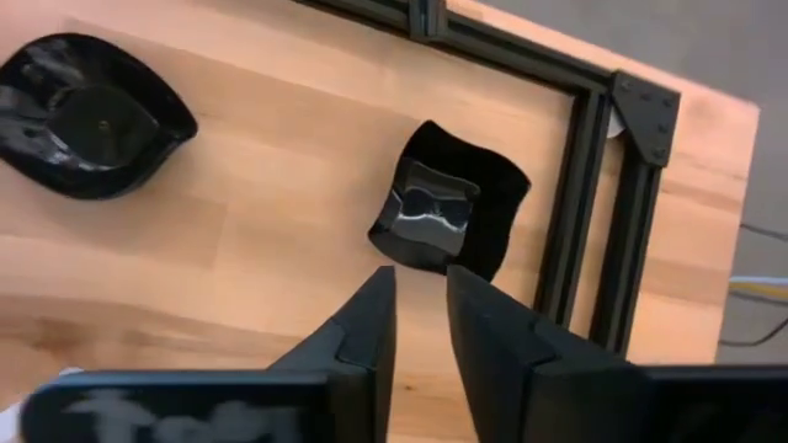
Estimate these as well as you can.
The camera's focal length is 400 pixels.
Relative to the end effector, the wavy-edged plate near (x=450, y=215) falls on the right.
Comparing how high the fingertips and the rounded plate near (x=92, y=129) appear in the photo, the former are lower.
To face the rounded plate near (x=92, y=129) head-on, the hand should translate 7.0 inches to the left and 1.0 inches up.
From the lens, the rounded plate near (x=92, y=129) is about 8.7 inches away.
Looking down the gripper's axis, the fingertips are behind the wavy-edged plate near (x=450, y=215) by 6.9 inches.
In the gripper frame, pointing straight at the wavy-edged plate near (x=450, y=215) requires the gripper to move down.
